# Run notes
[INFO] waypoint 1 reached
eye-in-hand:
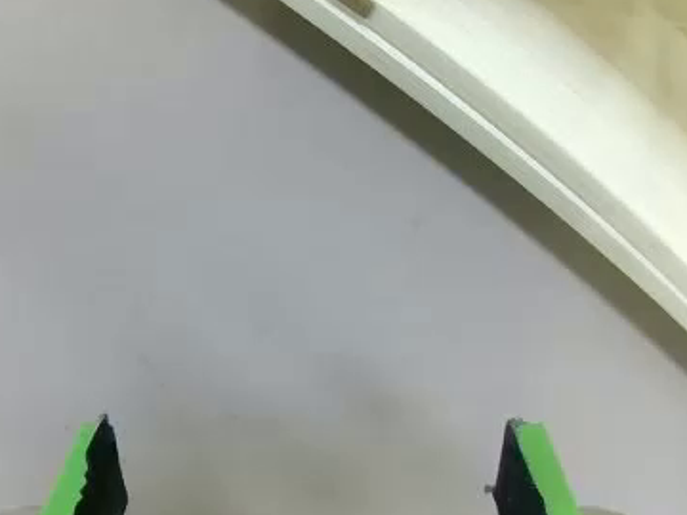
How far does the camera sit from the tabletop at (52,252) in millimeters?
241 millimetres
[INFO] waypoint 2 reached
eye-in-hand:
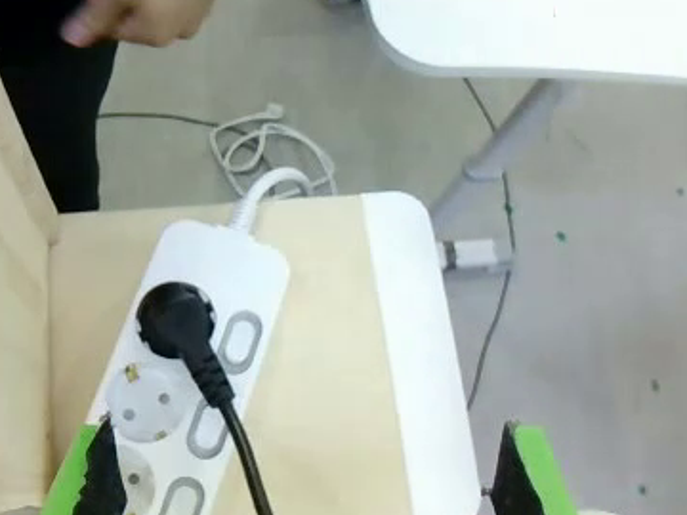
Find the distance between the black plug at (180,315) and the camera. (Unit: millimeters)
265 millimetres
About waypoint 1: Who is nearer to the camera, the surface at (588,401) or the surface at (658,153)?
The surface at (658,153)
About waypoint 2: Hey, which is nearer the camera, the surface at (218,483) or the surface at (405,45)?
The surface at (218,483)
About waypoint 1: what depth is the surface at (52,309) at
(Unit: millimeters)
238 millimetres
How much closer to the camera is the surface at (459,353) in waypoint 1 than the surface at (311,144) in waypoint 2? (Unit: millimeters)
1189 millimetres
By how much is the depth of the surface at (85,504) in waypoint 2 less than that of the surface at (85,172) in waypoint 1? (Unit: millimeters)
135 millimetres
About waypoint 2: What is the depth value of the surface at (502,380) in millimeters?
1394 millimetres
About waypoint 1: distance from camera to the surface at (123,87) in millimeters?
255 millimetres
